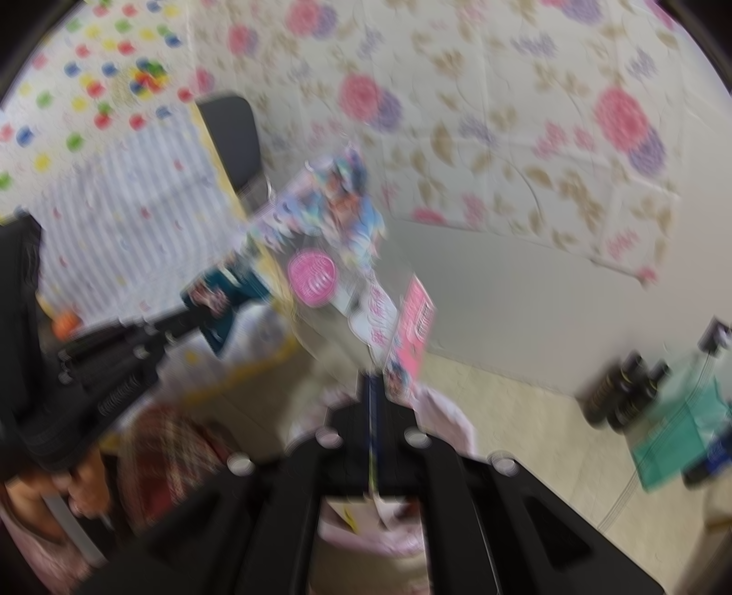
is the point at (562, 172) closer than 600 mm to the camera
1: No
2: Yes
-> 2
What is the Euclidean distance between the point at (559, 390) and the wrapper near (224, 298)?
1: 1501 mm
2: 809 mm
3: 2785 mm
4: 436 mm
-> 2
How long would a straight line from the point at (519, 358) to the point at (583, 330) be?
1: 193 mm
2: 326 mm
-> 1
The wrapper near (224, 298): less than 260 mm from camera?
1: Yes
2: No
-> 1
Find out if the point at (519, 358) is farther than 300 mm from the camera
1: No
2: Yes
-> 2
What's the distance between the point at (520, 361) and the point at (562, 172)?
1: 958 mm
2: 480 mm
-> 2
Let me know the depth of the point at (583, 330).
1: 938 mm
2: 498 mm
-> 2
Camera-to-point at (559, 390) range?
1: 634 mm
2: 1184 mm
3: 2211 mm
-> 1
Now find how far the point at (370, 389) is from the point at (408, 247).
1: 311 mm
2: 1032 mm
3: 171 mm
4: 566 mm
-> 4
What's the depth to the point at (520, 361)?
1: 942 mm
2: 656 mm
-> 2
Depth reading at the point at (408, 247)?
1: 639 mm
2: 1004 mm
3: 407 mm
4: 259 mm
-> 1
